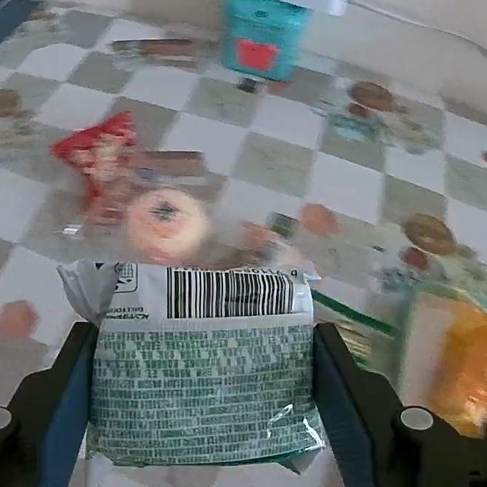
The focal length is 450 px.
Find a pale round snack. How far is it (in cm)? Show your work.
Location: (163, 221)
Opposite edges: (127, 225), (206, 225)
Size in the image = 206 − 127 = 79 px
Actual size ≈ 5.4 cm
Depth = focal length × actual size ÷ size in the image = 450 × 5.4 ÷ 79 = 30.8 cm
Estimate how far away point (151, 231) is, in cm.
29.7
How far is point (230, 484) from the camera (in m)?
0.245
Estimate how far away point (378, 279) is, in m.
0.331
